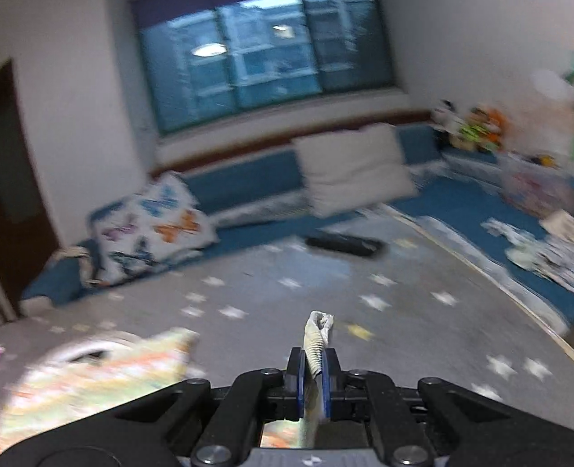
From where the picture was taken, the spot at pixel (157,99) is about 2.50 m away.
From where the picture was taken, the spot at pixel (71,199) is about 1.94 m away.
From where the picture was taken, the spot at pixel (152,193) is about 1.76 m away.
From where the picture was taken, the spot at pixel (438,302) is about 0.36 m away.
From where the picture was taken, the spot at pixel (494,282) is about 0.36 m away.
